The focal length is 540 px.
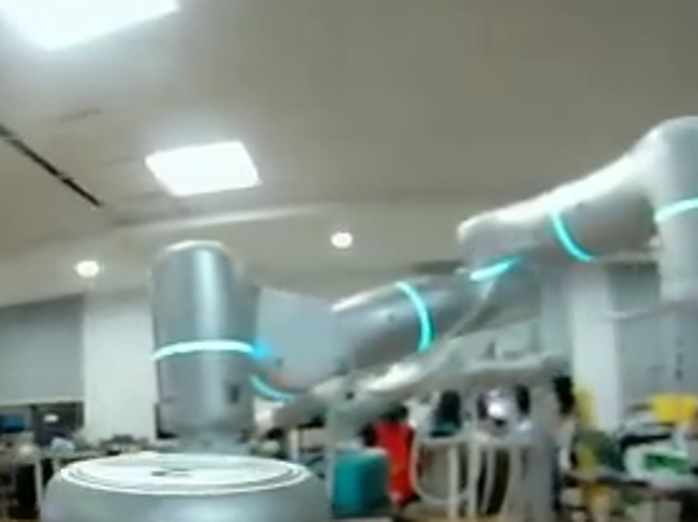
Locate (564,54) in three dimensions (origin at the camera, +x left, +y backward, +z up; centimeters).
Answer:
(-113.0, -243.3, 108.0)

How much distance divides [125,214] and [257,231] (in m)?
1.080

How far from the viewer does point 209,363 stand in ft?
1.589

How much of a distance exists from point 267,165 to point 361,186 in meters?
0.760

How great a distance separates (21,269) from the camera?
168.19 inches

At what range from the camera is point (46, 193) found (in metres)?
3.211

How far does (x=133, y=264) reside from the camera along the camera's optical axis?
15.524 ft

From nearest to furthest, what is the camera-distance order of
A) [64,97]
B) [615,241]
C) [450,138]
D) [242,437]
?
1. [242,437]
2. [615,241]
3. [64,97]
4. [450,138]

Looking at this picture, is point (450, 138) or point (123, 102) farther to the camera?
point (450, 138)

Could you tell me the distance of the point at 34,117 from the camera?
7.906 ft

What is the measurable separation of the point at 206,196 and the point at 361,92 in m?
1.571

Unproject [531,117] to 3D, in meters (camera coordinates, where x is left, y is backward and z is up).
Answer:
(-1.126, -3.055, 0.898)

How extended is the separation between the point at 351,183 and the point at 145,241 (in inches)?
70.03

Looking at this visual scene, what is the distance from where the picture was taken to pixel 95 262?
447.7 centimetres

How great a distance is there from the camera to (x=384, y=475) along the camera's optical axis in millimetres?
1645

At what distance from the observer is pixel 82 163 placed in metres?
2.984

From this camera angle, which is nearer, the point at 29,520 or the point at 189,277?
the point at 189,277

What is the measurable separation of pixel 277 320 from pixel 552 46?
2.438 m

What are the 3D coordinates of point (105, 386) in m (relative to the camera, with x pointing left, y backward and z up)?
(2.398, -4.820, -1.205)

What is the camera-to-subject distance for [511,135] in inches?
129.25

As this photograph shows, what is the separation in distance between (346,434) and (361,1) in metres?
1.712

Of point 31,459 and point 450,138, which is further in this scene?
point 31,459

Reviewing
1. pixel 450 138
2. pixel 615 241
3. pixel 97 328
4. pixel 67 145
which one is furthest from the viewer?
pixel 97 328
